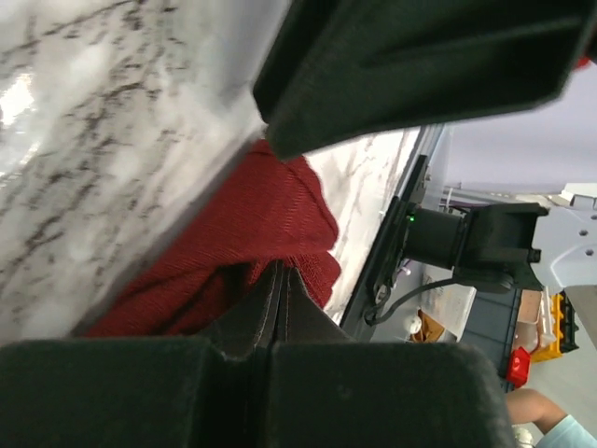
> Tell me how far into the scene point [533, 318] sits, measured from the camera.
around 213.2 cm
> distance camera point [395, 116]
around 10.7 cm
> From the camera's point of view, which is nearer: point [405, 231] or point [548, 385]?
point [405, 231]
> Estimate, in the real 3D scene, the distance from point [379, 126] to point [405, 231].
around 31.1 cm
